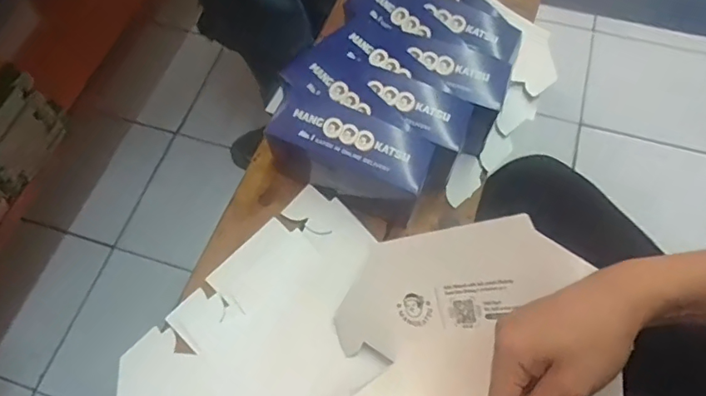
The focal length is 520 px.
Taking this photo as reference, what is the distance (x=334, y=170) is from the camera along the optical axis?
23.34 inches

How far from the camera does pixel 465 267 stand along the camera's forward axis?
19.18 inches

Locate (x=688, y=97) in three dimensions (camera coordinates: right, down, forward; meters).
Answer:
(0.895, -0.267, 1.393)

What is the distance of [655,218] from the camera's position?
1349 millimetres

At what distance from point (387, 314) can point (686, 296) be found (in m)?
0.281

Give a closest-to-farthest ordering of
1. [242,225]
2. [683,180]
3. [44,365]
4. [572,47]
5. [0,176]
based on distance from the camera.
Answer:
[242,225]
[0,176]
[44,365]
[683,180]
[572,47]

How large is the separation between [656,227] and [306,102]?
116.4 cm

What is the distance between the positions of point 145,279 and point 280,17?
2.114ft

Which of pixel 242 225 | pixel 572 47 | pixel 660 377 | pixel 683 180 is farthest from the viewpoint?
pixel 572 47

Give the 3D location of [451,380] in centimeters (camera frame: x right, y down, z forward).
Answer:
(9.2, 17.0, 48.5)

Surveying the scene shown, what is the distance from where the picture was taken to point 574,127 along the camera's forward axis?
1.280 meters

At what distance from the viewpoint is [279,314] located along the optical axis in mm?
596

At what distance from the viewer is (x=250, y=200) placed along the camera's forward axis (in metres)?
0.651

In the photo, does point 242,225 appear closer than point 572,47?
Yes

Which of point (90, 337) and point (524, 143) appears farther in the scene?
point (524, 143)

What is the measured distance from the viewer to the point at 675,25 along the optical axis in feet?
5.028

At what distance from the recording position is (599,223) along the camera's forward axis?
1.979 ft

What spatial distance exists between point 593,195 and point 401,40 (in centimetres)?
28.4

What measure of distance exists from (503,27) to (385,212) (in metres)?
0.258

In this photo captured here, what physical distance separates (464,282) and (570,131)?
0.931 meters

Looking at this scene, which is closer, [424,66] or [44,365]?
[424,66]

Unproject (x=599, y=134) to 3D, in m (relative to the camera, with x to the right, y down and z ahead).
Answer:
(0.600, -0.155, 1.270)

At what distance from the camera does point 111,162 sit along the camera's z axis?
130.5 centimetres
